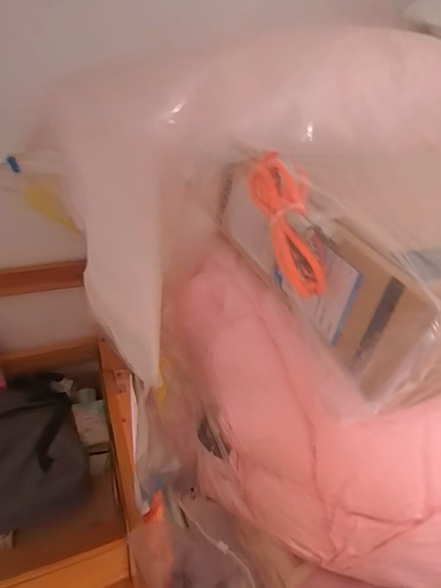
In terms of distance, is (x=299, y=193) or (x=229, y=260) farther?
(x=229, y=260)

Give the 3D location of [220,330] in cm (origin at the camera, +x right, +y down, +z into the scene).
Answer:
(0.0, 3.7, 40.1)

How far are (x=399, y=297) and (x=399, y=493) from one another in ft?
0.566

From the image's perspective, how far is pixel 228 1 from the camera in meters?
0.411

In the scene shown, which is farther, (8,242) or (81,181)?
(8,242)

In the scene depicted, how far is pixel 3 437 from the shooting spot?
77.9 cm

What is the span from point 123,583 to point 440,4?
59.44 inches

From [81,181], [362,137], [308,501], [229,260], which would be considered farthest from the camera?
[81,181]

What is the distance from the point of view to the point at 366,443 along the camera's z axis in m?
0.295

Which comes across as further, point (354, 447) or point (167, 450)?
point (167, 450)

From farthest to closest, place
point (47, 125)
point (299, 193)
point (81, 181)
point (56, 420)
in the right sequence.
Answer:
point (56, 420) → point (81, 181) → point (47, 125) → point (299, 193)

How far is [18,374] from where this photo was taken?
0.934 metres

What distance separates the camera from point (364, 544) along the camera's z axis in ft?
1.014

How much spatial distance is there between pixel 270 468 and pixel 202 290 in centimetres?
18.3

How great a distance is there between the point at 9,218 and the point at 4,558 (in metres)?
0.731

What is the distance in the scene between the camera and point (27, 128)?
65.2 centimetres

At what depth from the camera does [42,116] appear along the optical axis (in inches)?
24.71

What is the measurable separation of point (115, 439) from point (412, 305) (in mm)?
899

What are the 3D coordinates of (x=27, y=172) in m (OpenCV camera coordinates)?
(-0.356, -0.224, 0.720)

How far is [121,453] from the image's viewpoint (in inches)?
37.41

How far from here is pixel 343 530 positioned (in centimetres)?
31.3

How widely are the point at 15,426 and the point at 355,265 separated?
2.620 feet

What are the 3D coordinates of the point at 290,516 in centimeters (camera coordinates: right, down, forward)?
(6.1, 19.6, 34.4)
